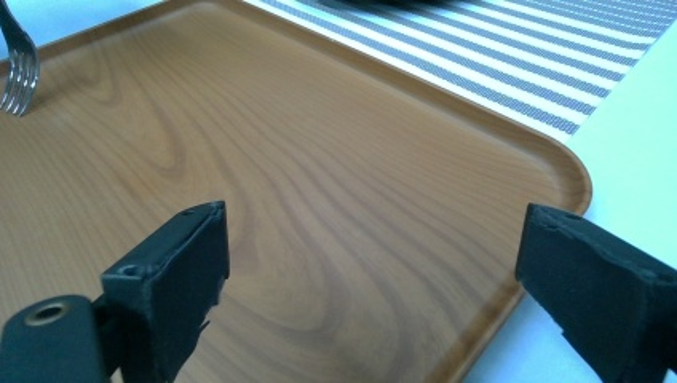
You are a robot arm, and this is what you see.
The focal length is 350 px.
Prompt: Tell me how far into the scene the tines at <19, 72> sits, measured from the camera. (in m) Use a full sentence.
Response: The photo places the tines at <19, 72> at a depth of 0.247 metres.

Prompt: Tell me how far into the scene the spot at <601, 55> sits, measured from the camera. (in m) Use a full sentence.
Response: The photo places the spot at <601, 55> at a depth of 0.243 metres.

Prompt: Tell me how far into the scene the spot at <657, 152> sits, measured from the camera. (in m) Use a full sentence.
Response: The photo places the spot at <657, 152> at a depth of 0.182 metres.

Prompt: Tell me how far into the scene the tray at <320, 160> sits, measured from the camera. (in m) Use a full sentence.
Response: The photo places the tray at <320, 160> at a depth of 0.191 metres.

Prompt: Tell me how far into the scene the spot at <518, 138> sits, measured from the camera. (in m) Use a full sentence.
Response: The photo places the spot at <518, 138> at a depth of 0.184 metres.

